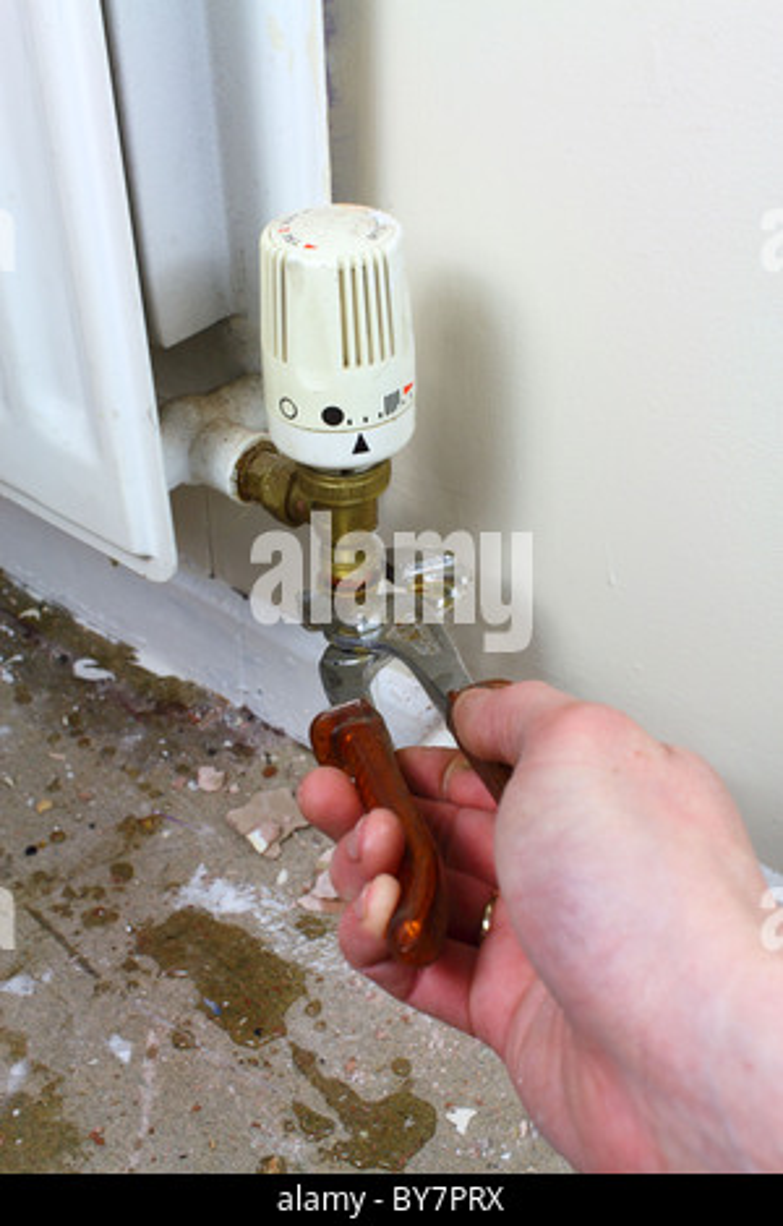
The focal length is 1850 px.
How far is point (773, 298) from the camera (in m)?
0.56
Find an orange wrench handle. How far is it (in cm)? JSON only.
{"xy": [390, 791], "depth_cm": 57.7}
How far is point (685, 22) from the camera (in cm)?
54.0
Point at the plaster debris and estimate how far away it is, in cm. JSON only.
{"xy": [267, 820], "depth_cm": 77.9}
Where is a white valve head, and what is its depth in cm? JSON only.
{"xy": [337, 337], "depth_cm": 57.4}
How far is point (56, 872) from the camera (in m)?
0.76
